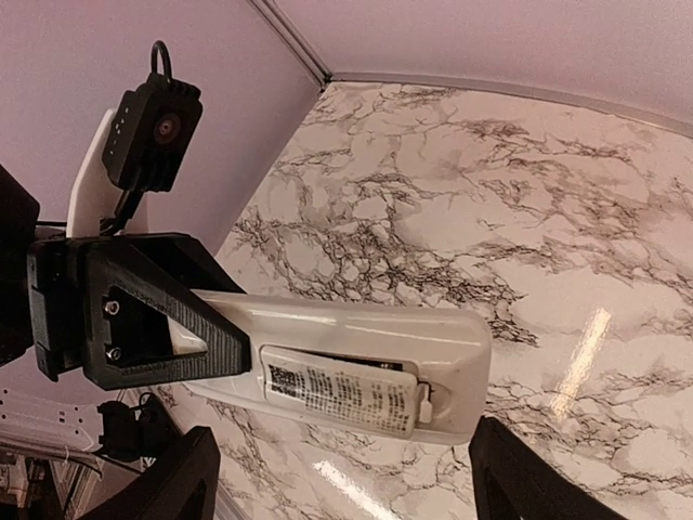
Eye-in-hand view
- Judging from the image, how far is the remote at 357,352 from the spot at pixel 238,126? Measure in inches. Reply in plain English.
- My estimate is 26.8 inches.
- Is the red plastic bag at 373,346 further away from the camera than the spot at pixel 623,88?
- I can't see the red plastic bag here.
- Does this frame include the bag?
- No
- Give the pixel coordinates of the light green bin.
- No light green bin in view, so I can't say.
